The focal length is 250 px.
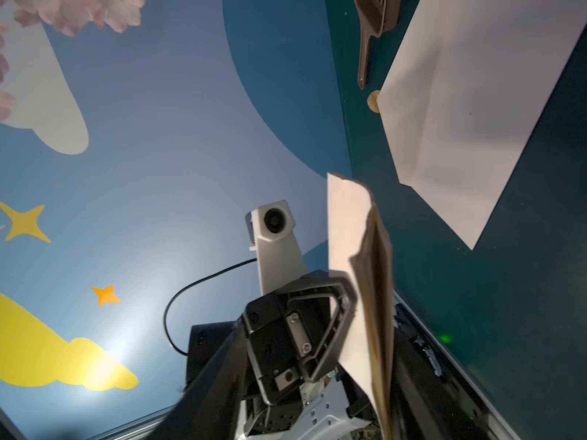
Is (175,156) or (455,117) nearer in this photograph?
(455,117)

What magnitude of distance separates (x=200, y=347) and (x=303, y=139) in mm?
450

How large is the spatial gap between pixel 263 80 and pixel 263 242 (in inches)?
16.87

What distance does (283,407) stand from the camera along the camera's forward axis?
20.1 centimetres

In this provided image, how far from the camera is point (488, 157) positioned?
8.01 inches

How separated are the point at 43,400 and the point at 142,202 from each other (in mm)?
573

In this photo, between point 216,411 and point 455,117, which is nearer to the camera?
point 216,411

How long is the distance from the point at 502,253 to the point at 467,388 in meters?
0.21

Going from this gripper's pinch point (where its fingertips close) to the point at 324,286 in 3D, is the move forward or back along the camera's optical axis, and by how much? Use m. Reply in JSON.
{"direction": "forward", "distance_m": 0.065}

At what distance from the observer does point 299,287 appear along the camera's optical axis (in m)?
0.18

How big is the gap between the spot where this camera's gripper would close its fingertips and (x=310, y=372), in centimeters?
10.1

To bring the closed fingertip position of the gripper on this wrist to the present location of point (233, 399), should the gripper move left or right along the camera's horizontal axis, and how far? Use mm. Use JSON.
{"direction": "left", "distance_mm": 29}

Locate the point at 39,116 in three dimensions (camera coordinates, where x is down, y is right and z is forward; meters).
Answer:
(-0.192, -0.500, 0.513)

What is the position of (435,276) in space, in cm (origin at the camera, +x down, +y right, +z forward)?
(7.3, 19.9, 33.6)

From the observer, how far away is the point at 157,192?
57.5cm

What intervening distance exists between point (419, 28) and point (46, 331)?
3.049 ft

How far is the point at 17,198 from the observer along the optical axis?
0.56 meters

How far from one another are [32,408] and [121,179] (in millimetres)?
632

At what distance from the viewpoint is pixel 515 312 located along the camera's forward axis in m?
0.22

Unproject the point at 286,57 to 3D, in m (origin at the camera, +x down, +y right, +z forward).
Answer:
(-0.324, -0.014, 0.512)

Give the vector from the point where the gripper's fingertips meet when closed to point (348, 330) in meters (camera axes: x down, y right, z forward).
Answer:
(0.021, 0.029, 0.065)

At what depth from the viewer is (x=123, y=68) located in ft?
1.64

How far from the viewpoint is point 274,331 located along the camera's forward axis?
191 mm

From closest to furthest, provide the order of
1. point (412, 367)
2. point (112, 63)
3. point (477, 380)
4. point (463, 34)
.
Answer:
point (412, 367), point (463, 34), point (477, 380), point (112, 63)

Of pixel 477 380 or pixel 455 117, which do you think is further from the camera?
pixel 477 380

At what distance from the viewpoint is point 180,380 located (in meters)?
0.73

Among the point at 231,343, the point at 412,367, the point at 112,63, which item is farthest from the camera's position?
the point at 112,63
